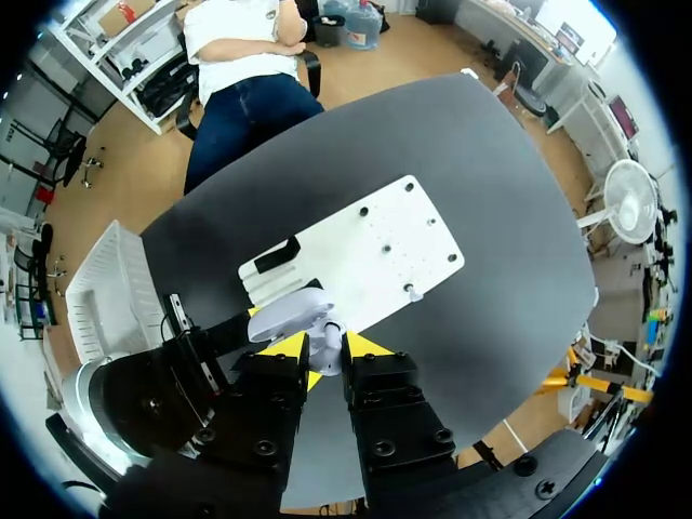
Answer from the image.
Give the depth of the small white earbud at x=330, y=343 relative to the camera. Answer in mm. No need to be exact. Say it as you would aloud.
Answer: one hundred seven millimetres
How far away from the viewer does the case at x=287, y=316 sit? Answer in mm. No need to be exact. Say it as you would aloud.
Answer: one hundred seven millimetres
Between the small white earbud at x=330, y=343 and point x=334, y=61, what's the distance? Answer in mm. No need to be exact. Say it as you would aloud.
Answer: one thousand nine hundred thirty-two millimetres
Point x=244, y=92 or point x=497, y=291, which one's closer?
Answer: point x=497, y=291
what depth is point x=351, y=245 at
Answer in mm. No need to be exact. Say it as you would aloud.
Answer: three hundred eleven millimetres
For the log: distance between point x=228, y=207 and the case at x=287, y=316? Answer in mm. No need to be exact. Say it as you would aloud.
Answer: two hundred ninety-two millimetres
